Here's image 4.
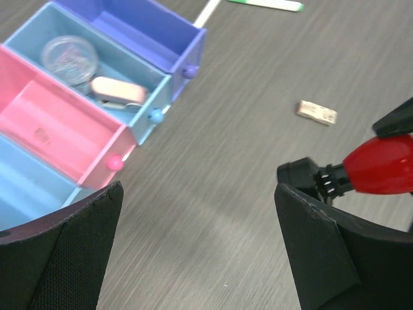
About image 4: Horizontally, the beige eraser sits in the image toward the left.
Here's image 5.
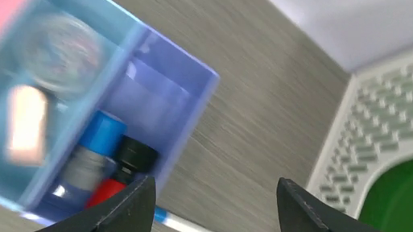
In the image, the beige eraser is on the left.
